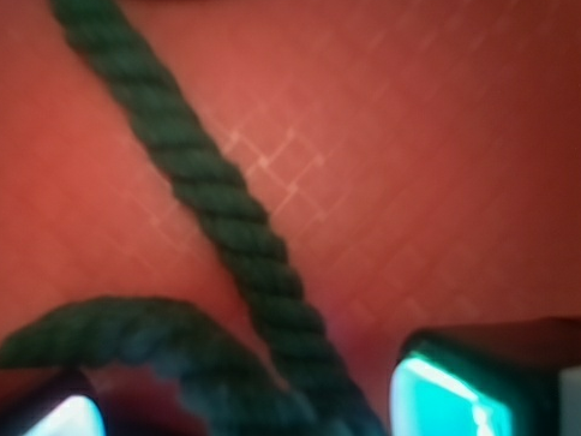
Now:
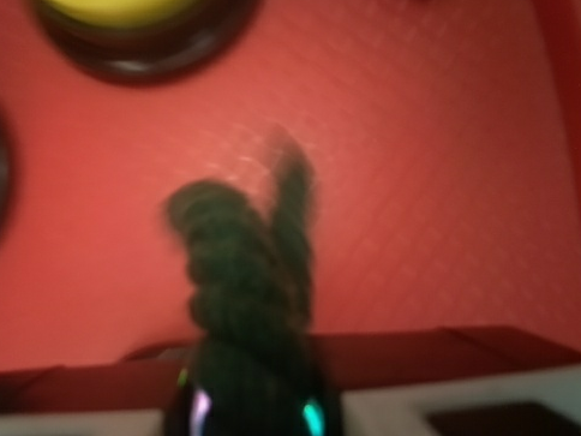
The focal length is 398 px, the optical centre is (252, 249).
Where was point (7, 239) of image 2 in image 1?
out of view
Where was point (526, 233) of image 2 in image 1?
out of view
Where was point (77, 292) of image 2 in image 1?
out of view
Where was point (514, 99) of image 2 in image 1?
out of view
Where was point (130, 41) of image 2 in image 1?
out of view
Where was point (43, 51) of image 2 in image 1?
out of view
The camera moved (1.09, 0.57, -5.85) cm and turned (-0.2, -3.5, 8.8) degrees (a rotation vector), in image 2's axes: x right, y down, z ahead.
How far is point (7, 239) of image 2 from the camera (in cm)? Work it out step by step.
Same point in image 1: out of view, so can't triangulate
Depth: about 14.6 cm
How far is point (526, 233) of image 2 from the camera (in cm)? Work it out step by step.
Same point in image 1: out of view, so can't triangulate
Depth: about 13.9 cm
